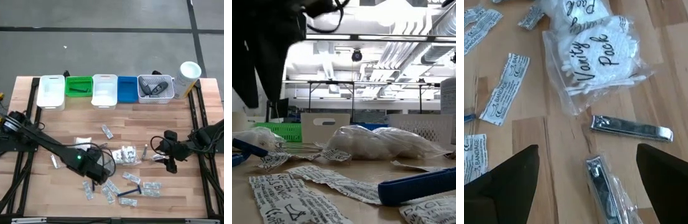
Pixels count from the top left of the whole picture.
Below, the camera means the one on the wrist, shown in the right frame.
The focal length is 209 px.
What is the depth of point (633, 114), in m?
0.21
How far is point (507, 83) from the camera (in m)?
0.25
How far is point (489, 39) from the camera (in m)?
0.28
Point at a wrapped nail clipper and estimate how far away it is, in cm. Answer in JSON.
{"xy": [606, 192], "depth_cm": 18.4}
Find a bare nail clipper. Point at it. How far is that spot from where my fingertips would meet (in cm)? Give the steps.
Where the fingertips would meet: pixel (592, 151), depth ~ 10.9 cm
Bare nail clipper: pixel (632, 129), depth ~ 20.2 cm
Forward = object depth - fingertip depth = 20.2 - 10.9 = 9.3 cm
Right of the fingertips ~ 4.8 cm
Down from the fingertips ~ -0.5 cm
Total distance = sqrt(forward**2 + right**2 + down**2) = sqrt(9.3**2 + 4.8**2 + (-0.5)**2) = 10.5 cm
